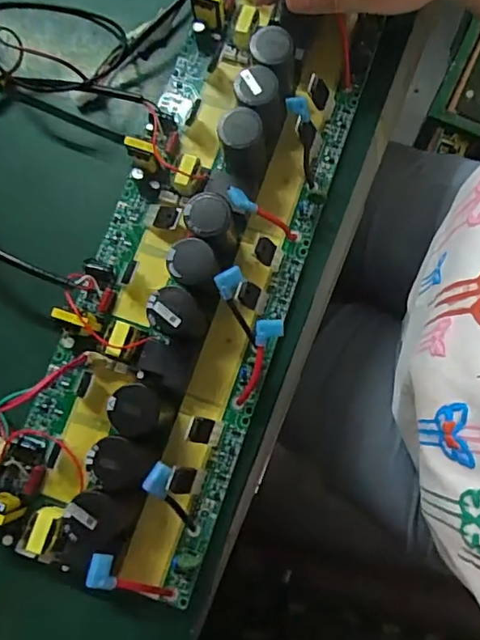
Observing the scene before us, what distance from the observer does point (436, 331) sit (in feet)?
0.89

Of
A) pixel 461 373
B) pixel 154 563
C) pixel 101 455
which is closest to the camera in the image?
pixel 461 373

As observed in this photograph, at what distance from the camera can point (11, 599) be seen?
334mm

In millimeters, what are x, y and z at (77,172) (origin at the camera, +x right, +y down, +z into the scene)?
(-116, -107, 375)

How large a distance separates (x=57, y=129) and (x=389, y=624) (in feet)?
2.73

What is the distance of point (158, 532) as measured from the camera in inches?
12.94

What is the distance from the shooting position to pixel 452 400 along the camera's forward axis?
24.4 cm

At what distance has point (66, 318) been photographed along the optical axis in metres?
0.33

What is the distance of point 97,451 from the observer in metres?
0.29

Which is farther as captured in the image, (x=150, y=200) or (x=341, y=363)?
(x=341, y=363)

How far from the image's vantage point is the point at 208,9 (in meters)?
0.36

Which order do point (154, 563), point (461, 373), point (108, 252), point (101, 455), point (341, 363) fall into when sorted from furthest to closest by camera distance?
point (341, 363) → point (108, 252) → point (154, 563) → point (101, 455) → point (461, 373)

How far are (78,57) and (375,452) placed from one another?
42.7 centimetres

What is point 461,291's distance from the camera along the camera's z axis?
0.847ft

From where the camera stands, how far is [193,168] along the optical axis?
0.35m

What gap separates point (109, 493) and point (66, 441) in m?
0.07

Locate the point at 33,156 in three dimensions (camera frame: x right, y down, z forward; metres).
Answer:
(-0.148, -0.119, 0.378)

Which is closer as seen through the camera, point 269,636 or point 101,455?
point 101,455

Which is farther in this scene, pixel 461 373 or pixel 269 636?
pixel 269 636

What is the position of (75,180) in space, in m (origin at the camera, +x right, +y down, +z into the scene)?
(-0.117, -0.101, 0.374)

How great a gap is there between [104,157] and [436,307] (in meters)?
0.25

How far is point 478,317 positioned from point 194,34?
0.29 meters

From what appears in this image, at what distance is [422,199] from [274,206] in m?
0.24
